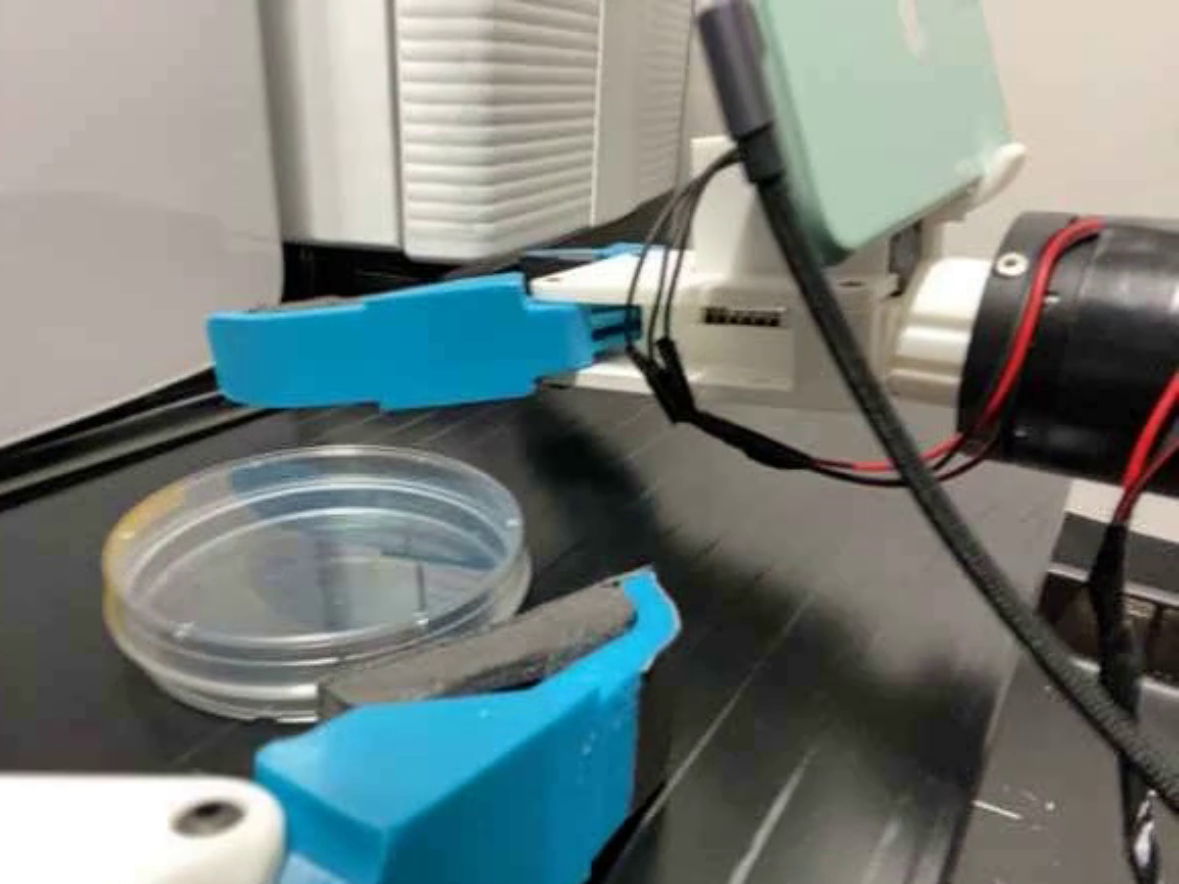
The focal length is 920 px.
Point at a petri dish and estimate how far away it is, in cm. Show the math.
Location: (302, 597)
Endpoints: (107, 620), (523, 544)
Apparent span = sqrt((523 - 107)^2 + (620 - 544)^2) = 423 px
Actual span: about 9.4 cm
Depth = focal length * actual span / apparent span = 920 * 9.4 / 423 = 20.4 cm
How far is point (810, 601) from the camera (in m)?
0.248
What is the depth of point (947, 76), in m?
0.207
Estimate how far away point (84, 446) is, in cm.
33.3
